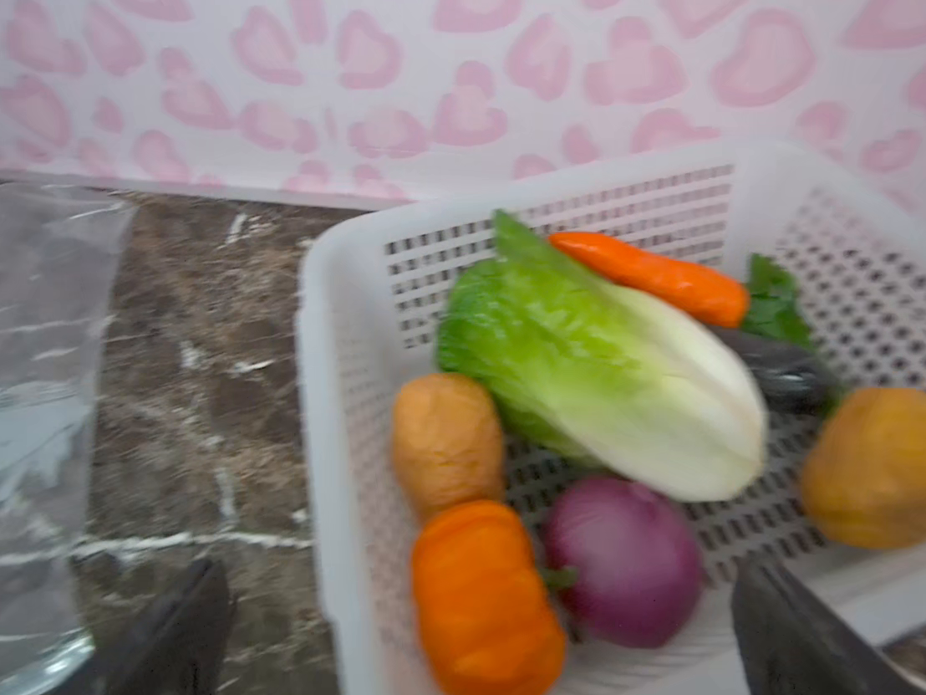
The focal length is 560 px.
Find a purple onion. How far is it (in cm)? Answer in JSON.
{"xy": [618, 532], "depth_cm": 24.9}
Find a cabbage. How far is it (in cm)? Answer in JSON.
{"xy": [607, 375], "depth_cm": 27.5}
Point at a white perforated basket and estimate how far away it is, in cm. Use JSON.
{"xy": [913, 319], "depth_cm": 32.9}
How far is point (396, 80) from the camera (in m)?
0.481
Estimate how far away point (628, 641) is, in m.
0.240
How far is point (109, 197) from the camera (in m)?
0.549
